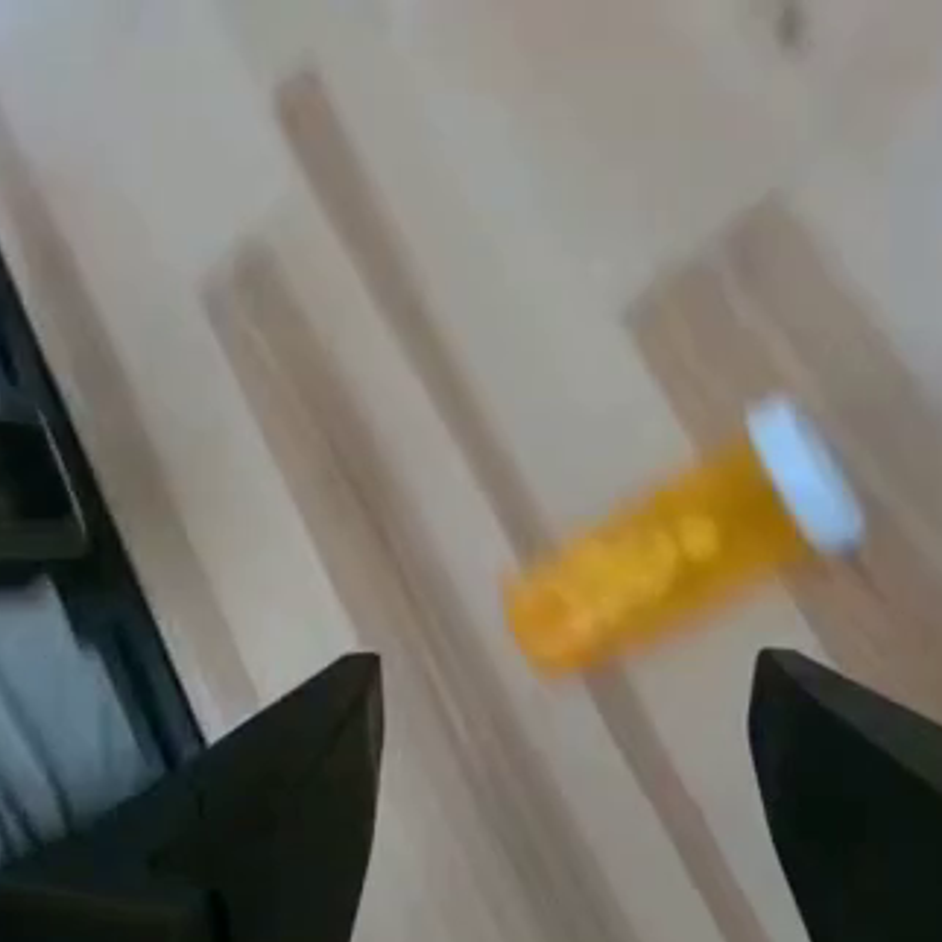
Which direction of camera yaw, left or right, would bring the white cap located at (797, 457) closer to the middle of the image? Right.
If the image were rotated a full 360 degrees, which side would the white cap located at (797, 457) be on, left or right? Right.
